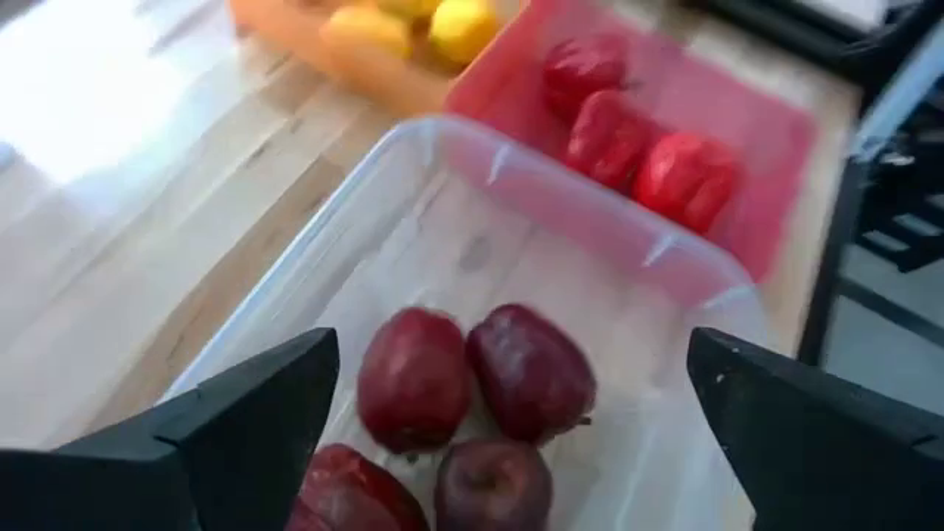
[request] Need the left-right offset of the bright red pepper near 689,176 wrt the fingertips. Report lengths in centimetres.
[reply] Right by 14.8cm.
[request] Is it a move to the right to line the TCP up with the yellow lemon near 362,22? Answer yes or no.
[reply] No.
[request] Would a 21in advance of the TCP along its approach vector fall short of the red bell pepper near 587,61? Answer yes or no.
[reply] No.
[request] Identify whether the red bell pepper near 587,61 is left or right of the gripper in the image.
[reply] Right.
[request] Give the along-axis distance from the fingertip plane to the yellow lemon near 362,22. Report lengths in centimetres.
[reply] 33.2cm.
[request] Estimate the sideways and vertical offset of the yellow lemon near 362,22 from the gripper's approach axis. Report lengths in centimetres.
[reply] Left by 10.3cm, then up by 11.2cm.
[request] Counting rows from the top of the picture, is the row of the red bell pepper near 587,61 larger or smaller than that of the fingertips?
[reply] Smaller.
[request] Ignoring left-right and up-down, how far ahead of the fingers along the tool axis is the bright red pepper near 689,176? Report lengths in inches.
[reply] 10.2in.
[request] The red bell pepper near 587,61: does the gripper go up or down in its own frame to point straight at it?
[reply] Up.
